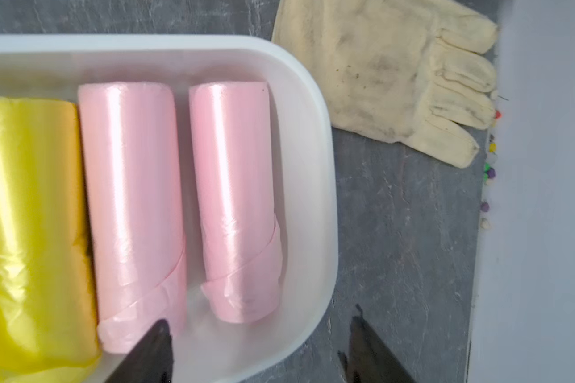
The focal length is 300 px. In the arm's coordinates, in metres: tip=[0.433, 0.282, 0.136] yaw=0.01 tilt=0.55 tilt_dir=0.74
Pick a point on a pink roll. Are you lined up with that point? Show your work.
Pink roll: pixel (126, 111)
Spot straight below the gripper: (189, 237)
Offset right in the image ≈ -0.034 m
Offset up in the image ≈ 0.070 m
Image right, in the arm's axes = (cos(yaw), sin(yaw)) = (cos(0.01), sin(0.01)) = (1.000, 0.010)
Image up, in the arm's axes = (-sin(yaw), cos(yaw)) = (-0.010, 1.000)
Move = offset right × image right + offset up × image up = -0.034 × (1.000, 0.010) + 0.070 × (-0.010, 1.000) = (-0.035, 0.070) m
Target = tip + move = (0.433, 0.282) + (-0.035, 0.070) = (0.398, 0.352) m
Distance to move = √((-0.035)² + 0.070²) = 0.078 m
Lined up (within 0.02 m)? 0.078 ≥ 0.02, so no
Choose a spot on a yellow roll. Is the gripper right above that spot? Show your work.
Yellow roll: pixel (12, 139)
Spot straight below the gripper: (189, 237)
Offset right in the image ≈ -0.077 m
Offset up in the image ≈ 0.059 m
Image right, in the arm's axes = (cos(yaw), sin(yaw)) = (cos(0.01), sin(0.01)) = (1.000, 0.010)
Image up, in the arm's axes = (-sin(yaw), cos(yaw)) = (-0.010, 1.000)
Move = offset right × image right + offset up × image up = -0.077 × (1.000, 0.010) + 0.059 × (-0.010, 1.000) = (-0.078, 0.058) m
Target = tip + move = (0.433, 0.282) + (-0.078, 0.058) = (0.355, 0.340) m
Distance to move = √((-0.078)² + 0.058²) = 0.097 m
Lined up (within 0.02 m)? 0.097 ≥ 0.02, so no
